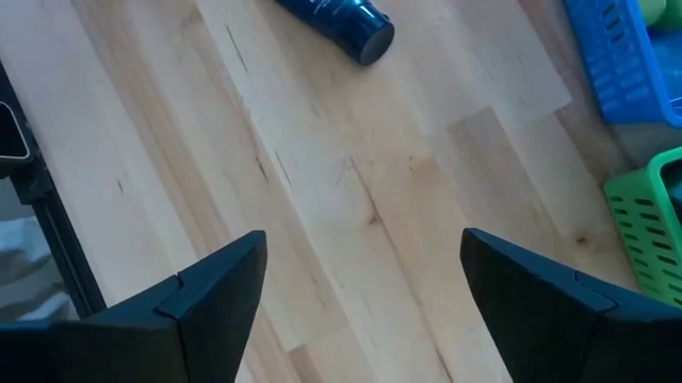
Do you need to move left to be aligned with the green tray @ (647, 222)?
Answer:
No
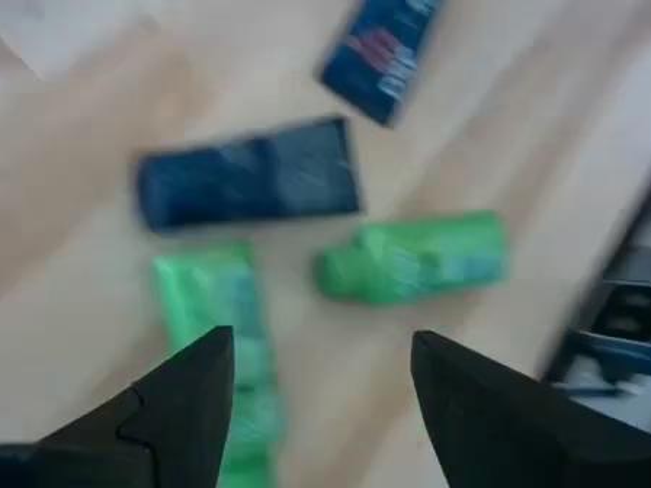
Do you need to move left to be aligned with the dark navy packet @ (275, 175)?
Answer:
Yes
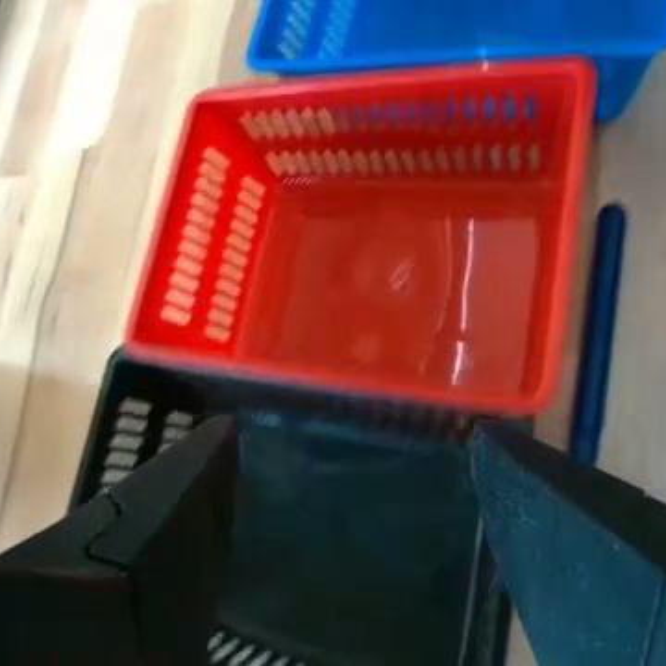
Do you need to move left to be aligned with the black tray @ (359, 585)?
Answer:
No
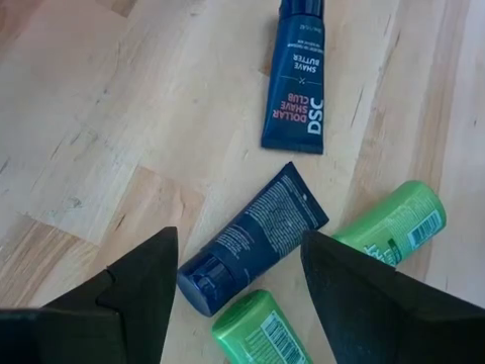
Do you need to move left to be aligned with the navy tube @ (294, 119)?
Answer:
No
